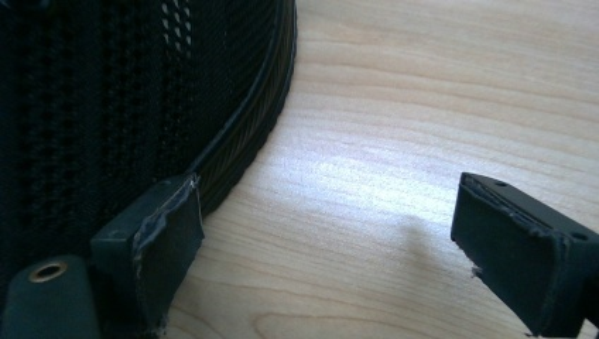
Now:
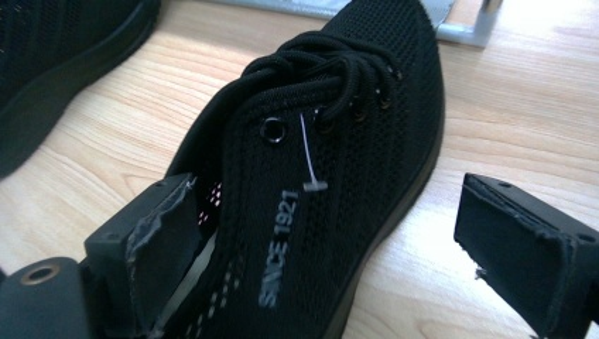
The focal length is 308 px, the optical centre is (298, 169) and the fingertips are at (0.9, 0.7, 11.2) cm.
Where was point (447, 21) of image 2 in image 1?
out of view
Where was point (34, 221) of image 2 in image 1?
out of view
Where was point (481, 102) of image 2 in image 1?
[344, 18]
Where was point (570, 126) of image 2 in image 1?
[442, 42]
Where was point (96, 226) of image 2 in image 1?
out of view
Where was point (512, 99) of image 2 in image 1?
[380, 12]
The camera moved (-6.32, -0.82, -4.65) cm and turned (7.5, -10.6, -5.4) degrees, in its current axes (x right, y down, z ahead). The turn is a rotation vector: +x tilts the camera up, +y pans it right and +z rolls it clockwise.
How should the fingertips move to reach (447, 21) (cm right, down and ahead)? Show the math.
Match in image 1: out of view, so can't triangulate
Depth by eye ≈ 24.3 cm
Right of the camera = (x - centre x) · depth / focal length = (447 - 298) · 24.3 / 308 = 11.8 cm
Down from the camera = (y - centre y) · depth / focal length = (21 - 169) · 24.3 / 308 = -11.7 cm
From the fingertips = (right, down, depth) - fingertips = (11.8, -11.7, 24.3) - (0.9, 0.7, 11.2) = (10.9, -12.4, 13.1) cm
If I closed now, would that point be between the fingertips? no
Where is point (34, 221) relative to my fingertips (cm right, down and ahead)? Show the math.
Match in image 1: out of view, so can't triangulate
Depth by eye ≈ 24.2 cm
Right of the camera ≈ -21.0 cm
Down from the camera ≈ 4.1 cm
From the fingertips = (right, down, depth) - fingertips = (-21.0, 4.1, 24.2) - (0.9, 0.7, 11.2) = (-21.9, 3.4, 13.0) cm
If I closed now, would that point be between the fingertips? no
